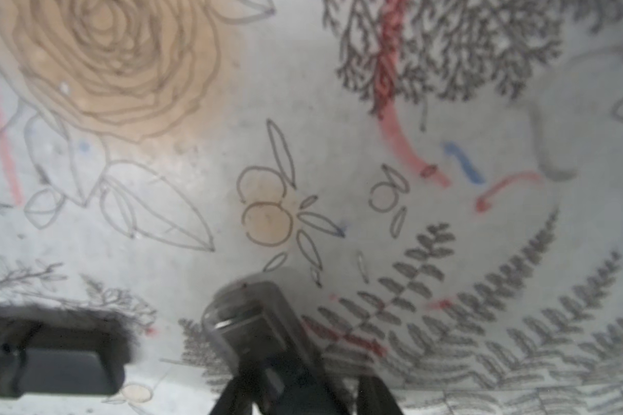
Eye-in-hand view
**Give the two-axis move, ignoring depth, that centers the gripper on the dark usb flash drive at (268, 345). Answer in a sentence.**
Adjust 9 millimetres left and 24 millimetres up.

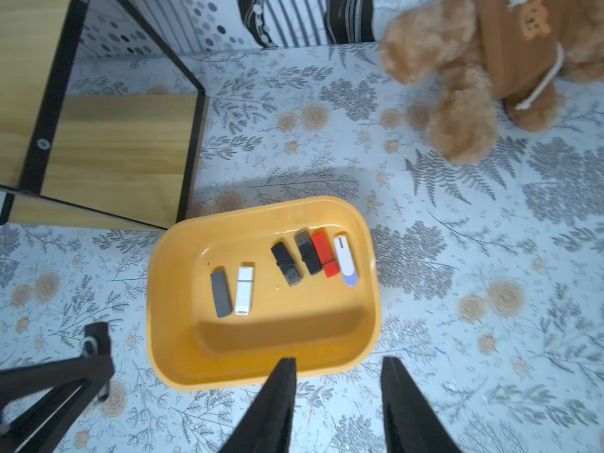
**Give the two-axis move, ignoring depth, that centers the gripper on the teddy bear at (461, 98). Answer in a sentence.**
Adjust 119 millimetres right and 81 millimetres up.

